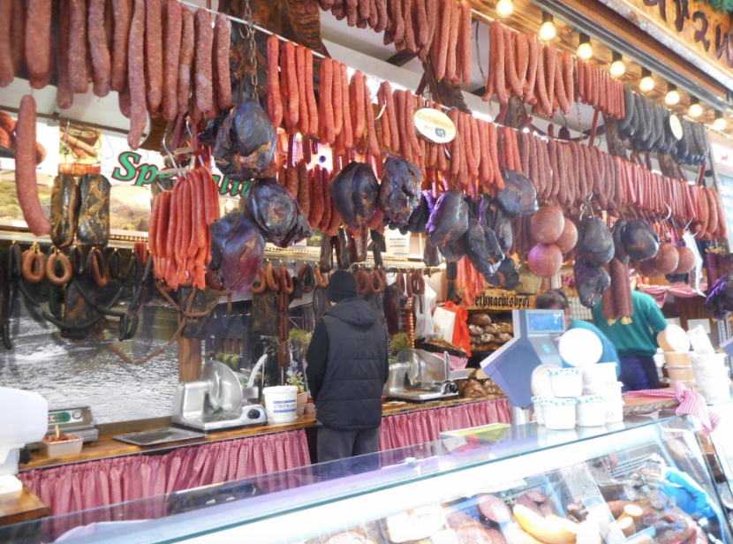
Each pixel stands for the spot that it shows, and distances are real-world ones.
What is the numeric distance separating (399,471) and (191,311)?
166 inches

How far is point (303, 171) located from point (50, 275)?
2.89m

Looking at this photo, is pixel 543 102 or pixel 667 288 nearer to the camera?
pixel 543 102

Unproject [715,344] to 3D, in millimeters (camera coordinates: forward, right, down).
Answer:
(8430, 5247, 1095)

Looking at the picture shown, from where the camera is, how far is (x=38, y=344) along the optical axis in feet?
16.9

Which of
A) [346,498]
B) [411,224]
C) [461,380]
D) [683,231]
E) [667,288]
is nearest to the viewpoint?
[346,498]

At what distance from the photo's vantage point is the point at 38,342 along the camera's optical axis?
5.16 meters

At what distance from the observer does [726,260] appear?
18.2 ft

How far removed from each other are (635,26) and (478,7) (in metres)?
1.06

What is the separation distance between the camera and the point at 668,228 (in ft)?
15.9

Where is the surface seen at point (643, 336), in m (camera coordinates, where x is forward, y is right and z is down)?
(5.24, 2.58, 0.61)

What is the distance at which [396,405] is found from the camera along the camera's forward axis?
561 centimetres

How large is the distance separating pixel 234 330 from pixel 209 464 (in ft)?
7.09

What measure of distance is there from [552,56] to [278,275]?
11.5 feet

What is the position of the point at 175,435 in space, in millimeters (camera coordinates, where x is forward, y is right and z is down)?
(4445, -1515, 1298)

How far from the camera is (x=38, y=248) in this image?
4.76m

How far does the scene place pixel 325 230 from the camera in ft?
10.2

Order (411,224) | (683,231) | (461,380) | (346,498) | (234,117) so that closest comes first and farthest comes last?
1. (346,498)
2. (234,117)
3. (411,224)
4. (683,231)
5. (461,380)

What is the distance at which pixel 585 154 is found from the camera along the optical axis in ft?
12.3

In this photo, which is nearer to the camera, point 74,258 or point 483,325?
point 74,258

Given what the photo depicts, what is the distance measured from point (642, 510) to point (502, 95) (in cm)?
213

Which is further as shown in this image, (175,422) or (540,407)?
(175,422)

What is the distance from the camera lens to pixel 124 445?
167 inches
